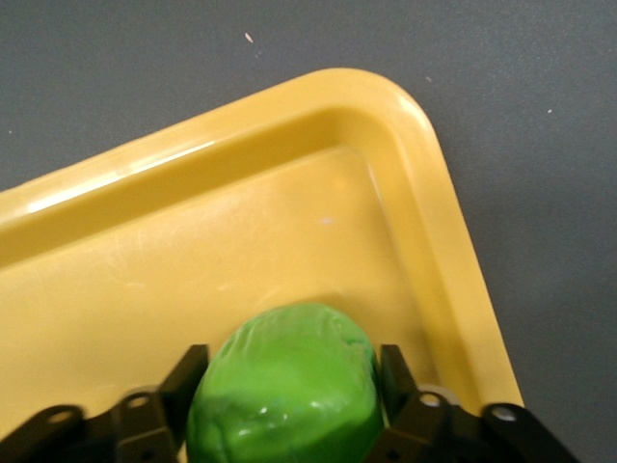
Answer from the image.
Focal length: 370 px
range to the apple at pixel [284, 387]: 108 mm
point [161, 29] distance to camera: 169 mm
sensor-to-tray floor at pixel [242, 242] distance: 172 mm
